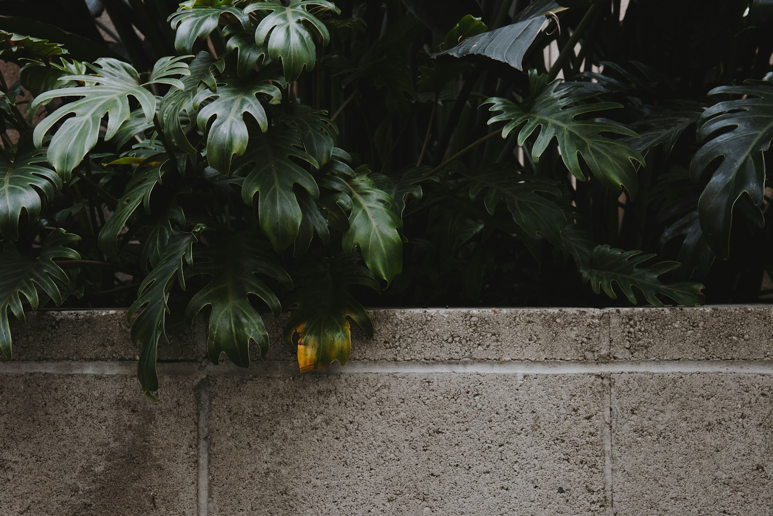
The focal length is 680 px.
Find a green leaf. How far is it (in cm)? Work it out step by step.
Pixel: (158, 305)
Edge pixels: (142, 390), (179, 232)
Span in pixels = √((179 - 142)² + (390 - 232)²) = 162 px
Actual span ≈ 15.6 cm
Depth = focal length · actual span / span in pixels = 680 · 15.6 / 162 = 65.5 cm
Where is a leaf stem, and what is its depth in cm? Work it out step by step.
Pixel: (462, 153)
Edge pixels: (421, 178), (501, 129)
Span in pixels = √((501 - 421)² + (178 - 129)²) = 94 px
Actual span ≈ 10.3 cm
Depth = focal length · actual span / span in pixels = 680 · 10.3 / 94 = 74.5 cm
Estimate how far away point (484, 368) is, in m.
0.692
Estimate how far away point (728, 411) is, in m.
0.681
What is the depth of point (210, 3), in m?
0.688
